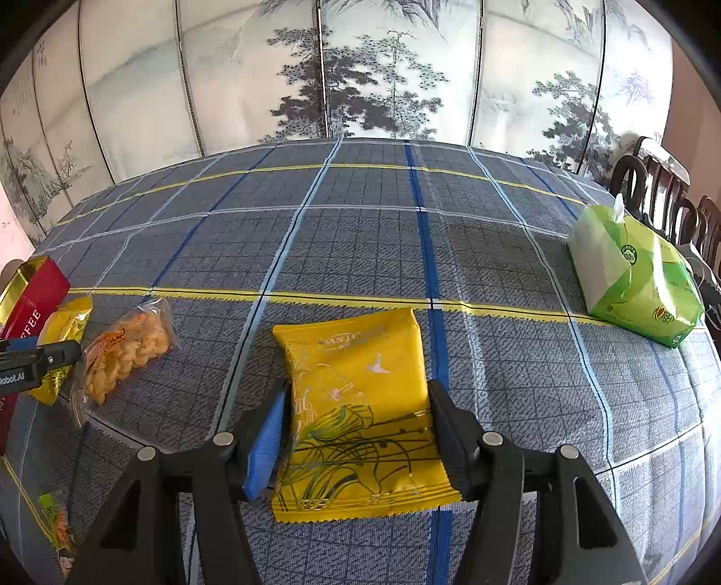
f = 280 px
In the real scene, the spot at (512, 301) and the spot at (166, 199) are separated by 40.9 centimeters, point to point.
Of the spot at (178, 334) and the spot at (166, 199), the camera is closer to the spot at (178, 334).
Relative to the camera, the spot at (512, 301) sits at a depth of 16.0 centimeters.
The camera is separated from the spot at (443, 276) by 17.4 centimeters.
